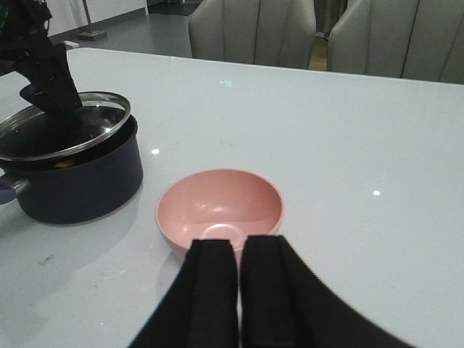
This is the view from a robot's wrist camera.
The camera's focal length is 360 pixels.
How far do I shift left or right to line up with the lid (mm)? Left 243 mm.
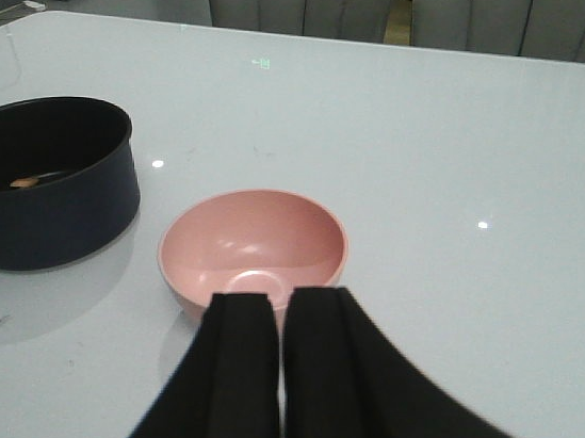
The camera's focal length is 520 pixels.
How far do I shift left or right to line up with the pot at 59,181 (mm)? Left 161 mm.
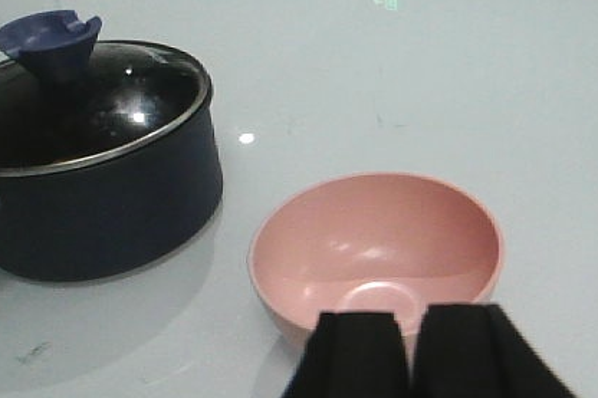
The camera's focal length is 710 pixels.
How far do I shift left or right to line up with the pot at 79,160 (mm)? Left 177 mm.
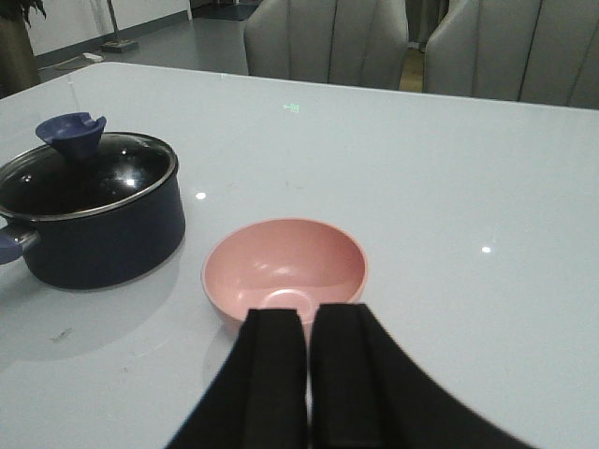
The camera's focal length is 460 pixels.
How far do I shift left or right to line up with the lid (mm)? Left 231 mm.
